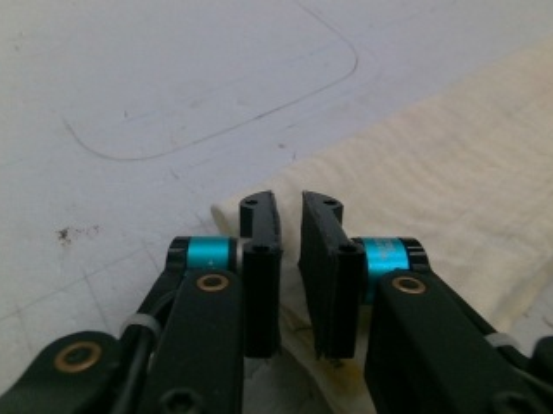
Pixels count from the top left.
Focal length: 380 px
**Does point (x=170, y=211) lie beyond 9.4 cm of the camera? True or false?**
true

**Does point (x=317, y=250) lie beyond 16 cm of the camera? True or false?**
false

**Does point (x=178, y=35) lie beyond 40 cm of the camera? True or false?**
false

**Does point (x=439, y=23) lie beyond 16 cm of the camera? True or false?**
true

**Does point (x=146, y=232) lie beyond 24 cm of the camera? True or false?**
false

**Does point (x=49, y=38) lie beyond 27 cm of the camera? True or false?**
false

